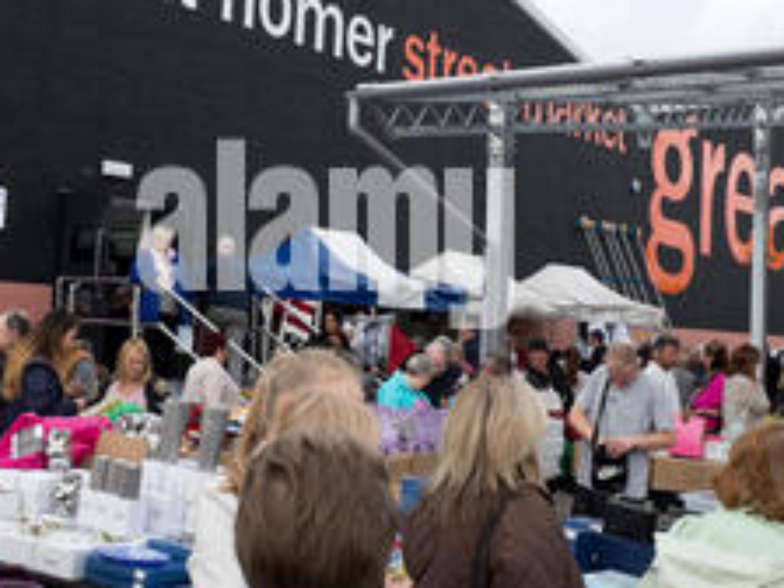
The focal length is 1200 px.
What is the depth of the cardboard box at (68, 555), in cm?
413.3
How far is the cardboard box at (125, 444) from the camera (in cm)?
508.4
